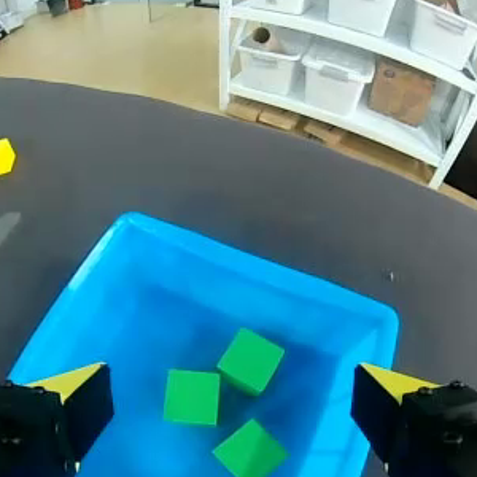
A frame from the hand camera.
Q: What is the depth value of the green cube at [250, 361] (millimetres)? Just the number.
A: 183
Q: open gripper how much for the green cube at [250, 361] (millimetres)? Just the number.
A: 30
